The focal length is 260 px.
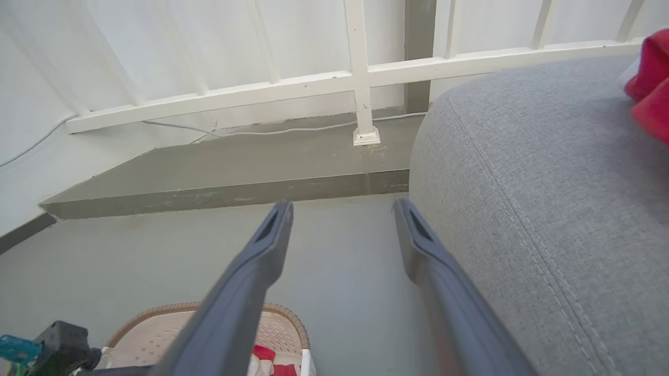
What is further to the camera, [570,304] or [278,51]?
[278,51]

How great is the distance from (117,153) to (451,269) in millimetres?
1046

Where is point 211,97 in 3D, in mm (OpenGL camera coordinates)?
(-301, 220, -620)

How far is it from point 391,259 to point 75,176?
3.152 ft

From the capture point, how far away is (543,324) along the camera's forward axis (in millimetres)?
132

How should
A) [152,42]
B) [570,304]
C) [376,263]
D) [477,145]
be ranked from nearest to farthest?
[570,304] < [477,145] < [376,263] < [152,42]

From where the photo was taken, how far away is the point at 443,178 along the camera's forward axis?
255 mm

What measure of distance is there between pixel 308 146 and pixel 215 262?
0.373 meters

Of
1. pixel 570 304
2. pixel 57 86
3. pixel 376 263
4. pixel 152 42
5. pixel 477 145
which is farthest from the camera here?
pixel 152 42

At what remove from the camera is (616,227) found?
13.2 centimetres

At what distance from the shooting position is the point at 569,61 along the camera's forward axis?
26.7 cm

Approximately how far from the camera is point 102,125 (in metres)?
0.677

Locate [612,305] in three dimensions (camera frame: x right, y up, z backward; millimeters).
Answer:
(133, -56, -114)

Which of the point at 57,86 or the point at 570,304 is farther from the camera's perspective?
the point at 57,86

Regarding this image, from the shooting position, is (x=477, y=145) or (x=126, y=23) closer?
(x=477, y=145)

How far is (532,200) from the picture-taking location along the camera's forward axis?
0.552ft

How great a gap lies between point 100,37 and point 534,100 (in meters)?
0.834

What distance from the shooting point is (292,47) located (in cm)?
76.3

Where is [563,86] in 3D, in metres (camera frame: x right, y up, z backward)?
(0.212, 0.094, -0.228)

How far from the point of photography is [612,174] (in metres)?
0.151

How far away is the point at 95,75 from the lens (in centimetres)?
67.9

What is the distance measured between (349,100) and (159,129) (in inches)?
25.13
